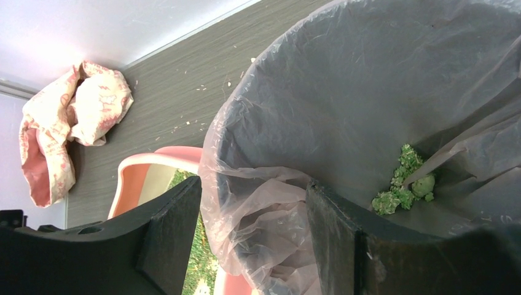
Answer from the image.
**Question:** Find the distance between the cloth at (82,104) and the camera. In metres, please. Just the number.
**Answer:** 0.626

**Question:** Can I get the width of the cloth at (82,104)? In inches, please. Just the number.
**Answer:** 6.7

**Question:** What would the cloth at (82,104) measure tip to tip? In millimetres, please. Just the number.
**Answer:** 351

